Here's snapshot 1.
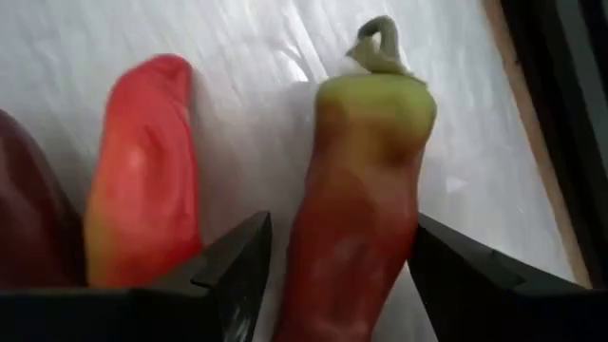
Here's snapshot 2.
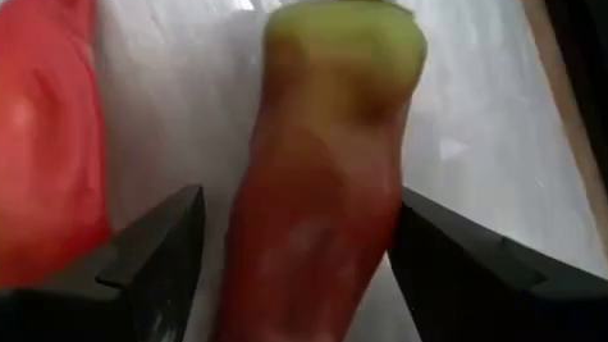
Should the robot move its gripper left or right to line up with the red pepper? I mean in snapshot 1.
Left.
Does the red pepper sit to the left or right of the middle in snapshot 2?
Left.
